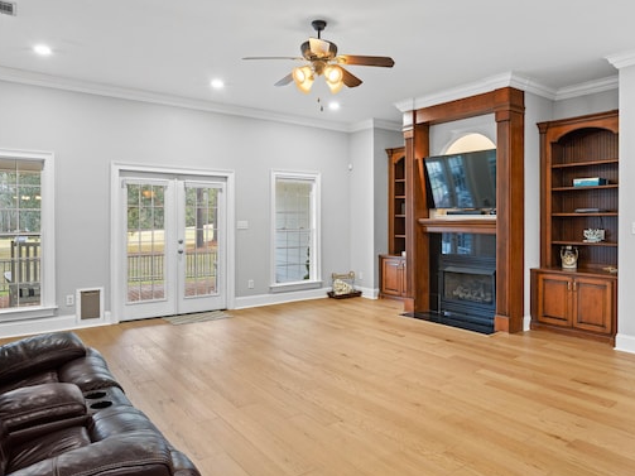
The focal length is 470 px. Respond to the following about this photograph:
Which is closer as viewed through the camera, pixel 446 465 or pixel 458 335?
pixel 446 465

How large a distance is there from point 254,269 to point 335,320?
1687 mm

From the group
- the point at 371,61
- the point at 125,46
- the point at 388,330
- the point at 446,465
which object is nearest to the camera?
the point at 446,465

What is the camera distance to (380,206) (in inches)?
317

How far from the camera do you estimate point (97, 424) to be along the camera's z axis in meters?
1.96

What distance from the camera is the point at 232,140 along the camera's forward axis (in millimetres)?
7126

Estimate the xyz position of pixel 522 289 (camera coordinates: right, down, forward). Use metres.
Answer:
(2.52, 0.64, 5.62)

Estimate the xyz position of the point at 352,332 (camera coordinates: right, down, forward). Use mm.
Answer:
(434, 1146, 5655)

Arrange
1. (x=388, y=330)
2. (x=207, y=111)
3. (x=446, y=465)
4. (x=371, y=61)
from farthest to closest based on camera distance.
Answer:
1. (x=207, y=111)
2. (x=388, y=330)
3. (x=371, y=61)
4. (x=446, y=465)

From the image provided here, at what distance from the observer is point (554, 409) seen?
327cm

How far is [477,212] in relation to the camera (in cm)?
613

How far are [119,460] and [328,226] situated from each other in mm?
6868

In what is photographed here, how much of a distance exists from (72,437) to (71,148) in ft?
16.0

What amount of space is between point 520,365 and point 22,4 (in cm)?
526

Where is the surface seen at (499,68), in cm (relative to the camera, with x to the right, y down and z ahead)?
(206, -191, 517)

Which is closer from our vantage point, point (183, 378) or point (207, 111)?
point (183, 378)

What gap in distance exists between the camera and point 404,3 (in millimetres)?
3658

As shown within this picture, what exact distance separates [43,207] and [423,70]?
476 centimetres

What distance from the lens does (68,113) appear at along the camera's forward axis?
232 inches

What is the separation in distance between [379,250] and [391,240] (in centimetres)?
31

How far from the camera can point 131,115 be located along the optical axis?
20.7 feet

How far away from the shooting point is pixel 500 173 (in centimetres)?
554

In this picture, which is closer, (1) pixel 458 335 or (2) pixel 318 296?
(1) pixel 458 335
